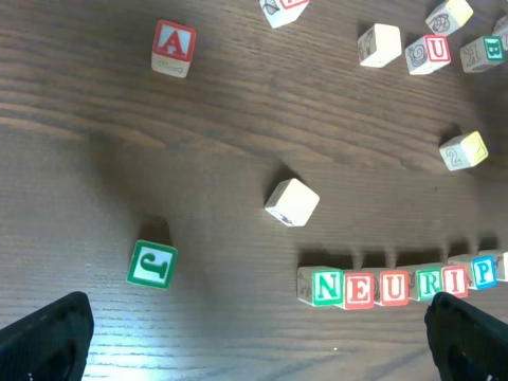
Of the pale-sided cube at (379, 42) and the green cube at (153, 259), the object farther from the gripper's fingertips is the pale-sided cube.
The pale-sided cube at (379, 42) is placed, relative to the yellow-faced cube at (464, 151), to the left in this shot.
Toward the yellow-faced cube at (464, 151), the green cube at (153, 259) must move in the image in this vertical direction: up.
